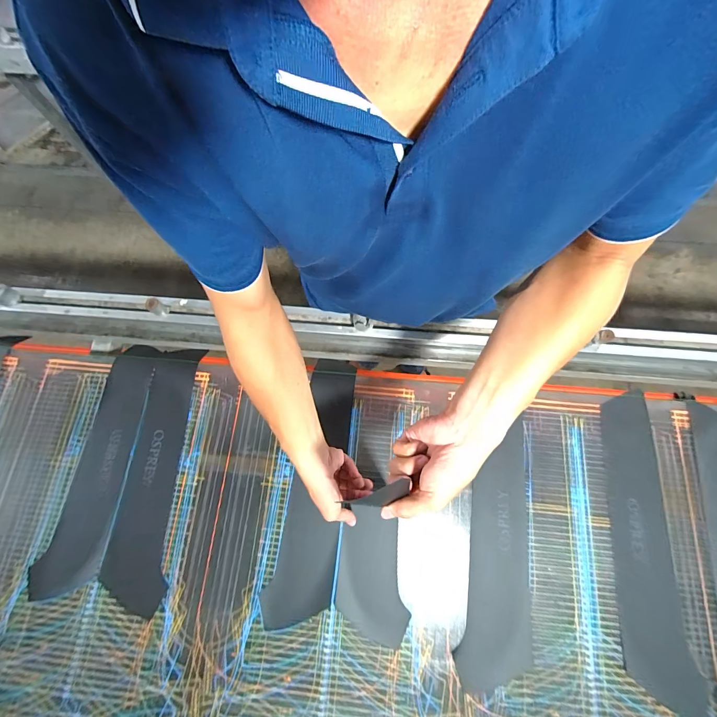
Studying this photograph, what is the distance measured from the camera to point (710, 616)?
53.4 centimetres

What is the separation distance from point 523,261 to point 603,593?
574 millimetres

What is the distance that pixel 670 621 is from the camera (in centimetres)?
52.9

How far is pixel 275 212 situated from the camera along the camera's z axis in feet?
0.815

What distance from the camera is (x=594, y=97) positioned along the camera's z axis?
0.181 meters

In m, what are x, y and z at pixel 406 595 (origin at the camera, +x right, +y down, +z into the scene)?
(0.079, 0.385, 0.554)

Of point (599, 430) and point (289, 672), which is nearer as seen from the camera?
point (289, 672)

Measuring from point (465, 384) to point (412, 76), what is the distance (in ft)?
0.910

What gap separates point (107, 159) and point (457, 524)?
644mm

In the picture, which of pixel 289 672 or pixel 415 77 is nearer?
pixel 415 77

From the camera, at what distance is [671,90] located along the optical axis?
0.179 metres

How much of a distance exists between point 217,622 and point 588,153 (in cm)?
74.8

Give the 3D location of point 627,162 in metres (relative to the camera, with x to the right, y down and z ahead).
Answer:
(0.174, -0.127, 0.221)

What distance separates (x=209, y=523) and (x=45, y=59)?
0.613 m

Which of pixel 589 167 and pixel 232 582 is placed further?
pixel 232 582

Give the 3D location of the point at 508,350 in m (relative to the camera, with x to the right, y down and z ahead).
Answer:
(0.159, -0.008, 0.360)

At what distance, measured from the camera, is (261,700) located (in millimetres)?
520

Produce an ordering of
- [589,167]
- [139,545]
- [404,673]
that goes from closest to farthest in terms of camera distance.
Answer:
[589,167] < [404,673] < [139,545]

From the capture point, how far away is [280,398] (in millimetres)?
450

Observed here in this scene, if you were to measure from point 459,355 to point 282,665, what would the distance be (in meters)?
0.591

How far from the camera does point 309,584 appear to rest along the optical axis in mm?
558

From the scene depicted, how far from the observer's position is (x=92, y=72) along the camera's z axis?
17.0 cm

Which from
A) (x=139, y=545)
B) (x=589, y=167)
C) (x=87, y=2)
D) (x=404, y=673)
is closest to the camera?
(x=87, y=2)
